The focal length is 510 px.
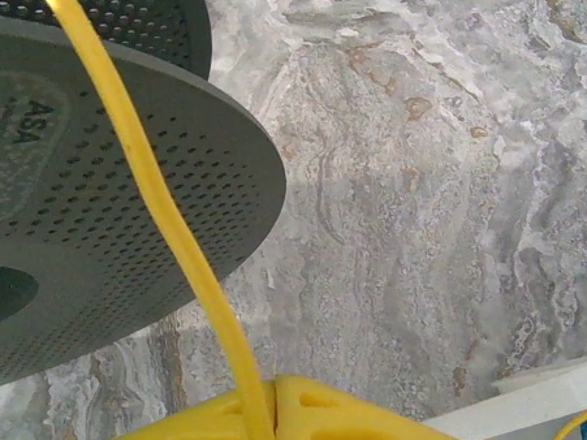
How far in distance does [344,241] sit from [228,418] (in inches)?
6.88

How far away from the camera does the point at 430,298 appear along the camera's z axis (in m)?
0.237

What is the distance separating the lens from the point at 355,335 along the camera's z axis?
229 millimetres

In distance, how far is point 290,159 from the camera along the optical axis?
10.21 inches

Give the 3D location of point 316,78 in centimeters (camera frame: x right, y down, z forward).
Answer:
(1.3, -7.8, 27.9)

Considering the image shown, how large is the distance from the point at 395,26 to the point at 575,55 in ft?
0.339

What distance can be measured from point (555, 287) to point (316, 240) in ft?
0.370

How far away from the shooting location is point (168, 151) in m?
0.095

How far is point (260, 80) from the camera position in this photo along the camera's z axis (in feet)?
0.908

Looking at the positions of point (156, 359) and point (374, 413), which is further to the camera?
point (156, 359)

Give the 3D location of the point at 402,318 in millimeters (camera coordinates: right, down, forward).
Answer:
(49, 44, 233)

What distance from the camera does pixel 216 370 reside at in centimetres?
22.1

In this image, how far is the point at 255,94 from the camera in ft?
0.896

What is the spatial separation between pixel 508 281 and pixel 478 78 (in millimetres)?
115

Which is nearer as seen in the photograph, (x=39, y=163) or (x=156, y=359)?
(x=39, y=163)

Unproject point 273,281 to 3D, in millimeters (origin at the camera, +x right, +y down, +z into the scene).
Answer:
(-9, 29, 236)

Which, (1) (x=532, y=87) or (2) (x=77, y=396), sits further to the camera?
(1) (x=532, y=87)

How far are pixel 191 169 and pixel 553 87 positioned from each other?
0.821 feet

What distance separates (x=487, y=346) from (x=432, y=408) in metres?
0.037

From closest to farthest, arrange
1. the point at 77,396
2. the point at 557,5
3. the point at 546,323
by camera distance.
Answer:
the point at 77,396 < the point at 546,323 < the point at 557,5

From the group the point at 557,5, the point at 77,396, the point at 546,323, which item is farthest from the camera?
the point at 557,5

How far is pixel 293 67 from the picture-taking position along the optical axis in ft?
0.920

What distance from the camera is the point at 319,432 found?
2.83 inches
